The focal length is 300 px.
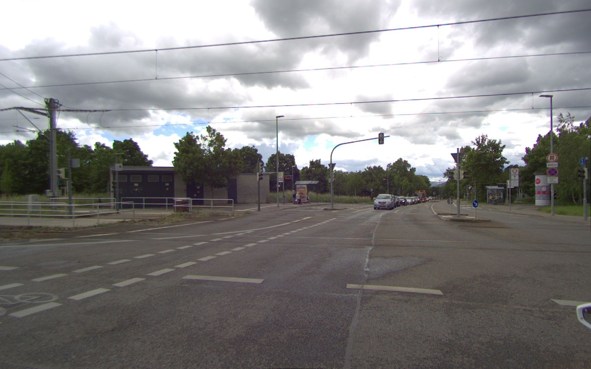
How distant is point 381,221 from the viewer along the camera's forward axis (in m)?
15.7

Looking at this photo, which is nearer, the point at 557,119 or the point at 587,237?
the point at 587,237

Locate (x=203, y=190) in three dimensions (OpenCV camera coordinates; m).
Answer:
(-10.14, 0.39, 32.62)

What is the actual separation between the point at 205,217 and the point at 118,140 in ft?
120

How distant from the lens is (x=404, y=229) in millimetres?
12203

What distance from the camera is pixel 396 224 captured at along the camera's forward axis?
14.3 metres

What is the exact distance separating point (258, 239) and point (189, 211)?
12.2 metres

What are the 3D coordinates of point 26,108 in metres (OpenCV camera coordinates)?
(-19.29, -5.37, 21.55)

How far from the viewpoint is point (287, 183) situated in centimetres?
5700

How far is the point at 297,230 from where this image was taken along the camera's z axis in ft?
38.9

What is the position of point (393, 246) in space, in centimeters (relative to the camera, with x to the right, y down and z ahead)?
(269, 162, 850)

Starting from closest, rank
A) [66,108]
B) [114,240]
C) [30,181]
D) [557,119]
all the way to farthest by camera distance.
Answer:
1. [114,240]
2. [66,108]
3. [557,119]
4. [30,181]

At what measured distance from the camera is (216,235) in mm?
10642

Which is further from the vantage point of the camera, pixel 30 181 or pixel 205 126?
pixel 30 181

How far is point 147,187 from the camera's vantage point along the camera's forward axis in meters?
29.7

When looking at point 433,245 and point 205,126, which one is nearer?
point 433,245

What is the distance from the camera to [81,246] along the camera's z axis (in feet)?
27.9

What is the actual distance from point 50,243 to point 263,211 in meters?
12.8

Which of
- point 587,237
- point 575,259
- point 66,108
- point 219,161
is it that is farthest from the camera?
point 219,161

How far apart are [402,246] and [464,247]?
1.65 meters

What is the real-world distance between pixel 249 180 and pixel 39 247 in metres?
27.3

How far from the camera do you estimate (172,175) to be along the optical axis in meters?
31.0

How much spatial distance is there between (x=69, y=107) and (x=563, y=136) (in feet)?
148
